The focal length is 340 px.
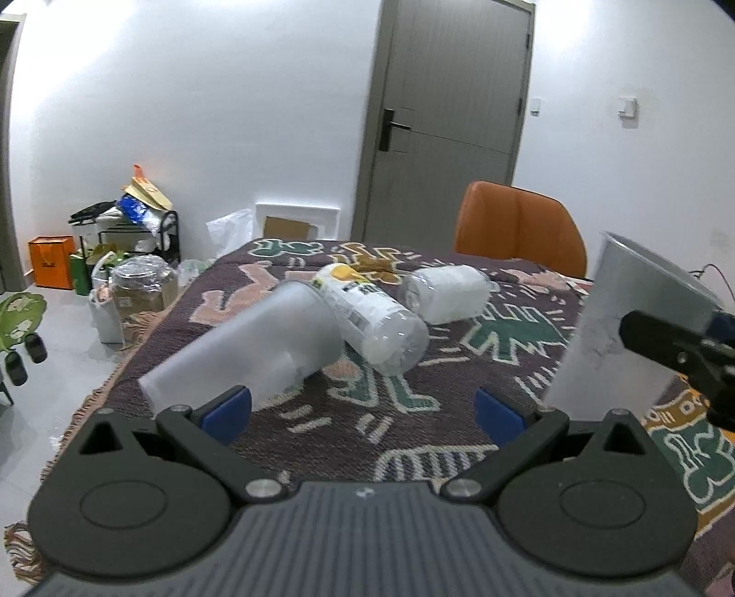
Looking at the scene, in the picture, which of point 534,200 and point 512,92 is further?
point 512,92

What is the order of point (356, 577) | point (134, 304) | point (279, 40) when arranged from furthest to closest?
point (279, 40), point (134, 304), point (356, 577)

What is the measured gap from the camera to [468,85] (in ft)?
4.853

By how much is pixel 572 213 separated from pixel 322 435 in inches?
57.63

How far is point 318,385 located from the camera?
0.282 m

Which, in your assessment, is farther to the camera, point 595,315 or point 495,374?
point 495,374

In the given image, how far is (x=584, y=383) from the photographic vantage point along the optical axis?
0.150 meters

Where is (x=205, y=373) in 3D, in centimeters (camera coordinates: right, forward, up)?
(-10.6, 20.9, -4.4)

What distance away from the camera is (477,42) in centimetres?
135.4

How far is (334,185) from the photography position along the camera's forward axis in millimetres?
1690

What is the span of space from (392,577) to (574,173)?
63.34 inches

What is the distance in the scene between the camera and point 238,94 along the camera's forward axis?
1406 mm

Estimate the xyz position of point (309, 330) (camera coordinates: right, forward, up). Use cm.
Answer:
(-4.1, 25.3, -1.7)

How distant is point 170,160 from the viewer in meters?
1.508

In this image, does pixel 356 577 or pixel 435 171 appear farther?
pixel 435 171

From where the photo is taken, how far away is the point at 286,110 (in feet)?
4.863

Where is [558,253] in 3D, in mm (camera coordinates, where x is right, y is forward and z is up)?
(588, 907, 163)

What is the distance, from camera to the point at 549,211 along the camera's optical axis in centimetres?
90.2

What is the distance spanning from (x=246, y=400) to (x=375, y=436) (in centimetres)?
14.3

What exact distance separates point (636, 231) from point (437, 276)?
1022 mm

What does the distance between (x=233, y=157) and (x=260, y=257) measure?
135.6 cm

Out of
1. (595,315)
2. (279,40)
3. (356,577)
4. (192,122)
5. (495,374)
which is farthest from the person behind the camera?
(192,122)
